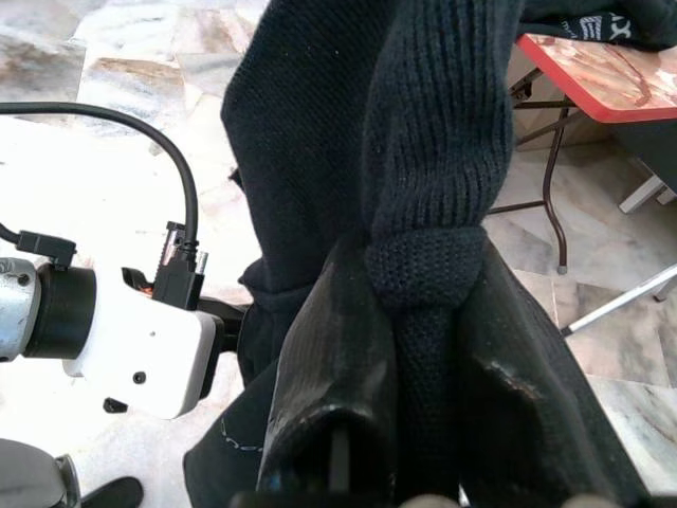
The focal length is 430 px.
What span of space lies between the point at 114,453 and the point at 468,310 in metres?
0.930

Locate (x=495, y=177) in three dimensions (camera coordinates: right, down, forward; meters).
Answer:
(0.023, -0.011, 0.064)

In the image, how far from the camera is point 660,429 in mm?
1050

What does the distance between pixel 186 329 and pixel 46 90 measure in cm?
138.2

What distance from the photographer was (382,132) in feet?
0.229

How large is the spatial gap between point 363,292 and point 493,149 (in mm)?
29

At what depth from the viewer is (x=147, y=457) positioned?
0.798 meters

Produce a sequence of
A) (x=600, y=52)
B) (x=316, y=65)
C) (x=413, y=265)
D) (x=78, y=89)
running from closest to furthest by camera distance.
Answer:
(x=413, y=265) < (x=316, y=65) < (x=600, y=52) < (x=78, y=89)

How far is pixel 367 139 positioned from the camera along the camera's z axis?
7.5cm

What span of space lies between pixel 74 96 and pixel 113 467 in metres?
1.022

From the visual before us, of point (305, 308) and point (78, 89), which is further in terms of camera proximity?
point (78, 89)

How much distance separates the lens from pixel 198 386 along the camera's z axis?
0.622 ft

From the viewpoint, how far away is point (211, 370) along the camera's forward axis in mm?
198

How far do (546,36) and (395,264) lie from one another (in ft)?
2.332

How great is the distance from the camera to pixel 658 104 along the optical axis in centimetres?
57.4

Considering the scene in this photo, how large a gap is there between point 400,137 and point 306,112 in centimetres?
3.5

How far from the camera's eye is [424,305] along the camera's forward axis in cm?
6.1

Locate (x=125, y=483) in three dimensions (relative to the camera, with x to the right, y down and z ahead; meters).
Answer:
(-0.379, 0.413, 0.752)

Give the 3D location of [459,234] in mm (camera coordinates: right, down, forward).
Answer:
(17, -2, 61)

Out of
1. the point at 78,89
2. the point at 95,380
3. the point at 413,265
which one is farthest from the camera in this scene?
the point at 78,89

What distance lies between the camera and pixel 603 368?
111.7 centimetres

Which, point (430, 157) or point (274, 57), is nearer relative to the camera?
point (430, 157)

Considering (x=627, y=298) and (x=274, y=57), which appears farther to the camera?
(x=627, y=298)
